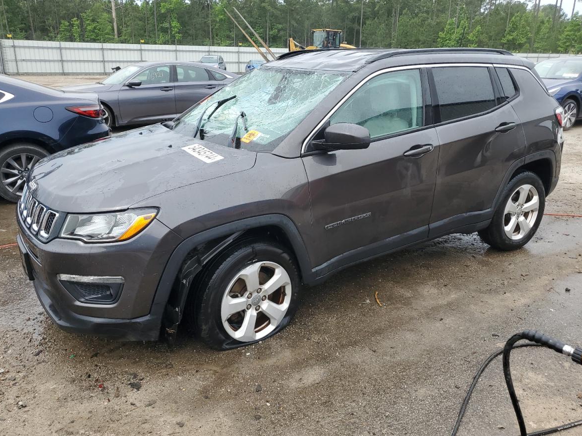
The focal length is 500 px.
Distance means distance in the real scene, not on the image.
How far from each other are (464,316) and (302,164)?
1.65 metres

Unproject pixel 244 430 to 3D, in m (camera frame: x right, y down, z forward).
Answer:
(-0.23, 1.05, 2.45)

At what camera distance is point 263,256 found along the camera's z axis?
2945 millimetres

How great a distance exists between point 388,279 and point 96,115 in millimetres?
4081

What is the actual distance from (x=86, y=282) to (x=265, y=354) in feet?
3.73

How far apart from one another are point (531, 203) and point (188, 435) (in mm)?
3632

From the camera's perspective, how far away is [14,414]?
8.27 feet

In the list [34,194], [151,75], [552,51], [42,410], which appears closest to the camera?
[42,410]

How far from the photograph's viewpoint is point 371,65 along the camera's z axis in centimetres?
342

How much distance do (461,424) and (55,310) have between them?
2.27m

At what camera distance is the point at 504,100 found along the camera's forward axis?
4156 millimetres

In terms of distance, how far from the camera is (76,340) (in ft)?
10.4

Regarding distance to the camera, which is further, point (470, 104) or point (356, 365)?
point (470, 104)

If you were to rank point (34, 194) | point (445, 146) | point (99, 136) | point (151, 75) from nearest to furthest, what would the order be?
point (34, 194), point (445, 146), point (99, 136), point (151, 75)

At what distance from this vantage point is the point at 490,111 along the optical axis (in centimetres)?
404

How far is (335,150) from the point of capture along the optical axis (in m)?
3.08

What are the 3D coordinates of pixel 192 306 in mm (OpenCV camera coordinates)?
(-568, 509, 2865)

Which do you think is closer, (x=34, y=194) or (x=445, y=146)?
(x=34, y=194)

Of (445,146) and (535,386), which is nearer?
(535,386)

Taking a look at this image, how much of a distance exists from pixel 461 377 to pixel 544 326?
97 centimetres

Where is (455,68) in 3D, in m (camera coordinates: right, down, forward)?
(1.29, -1.17, 3.88)

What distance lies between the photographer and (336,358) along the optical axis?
3.03m

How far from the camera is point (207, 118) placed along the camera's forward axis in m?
3.72
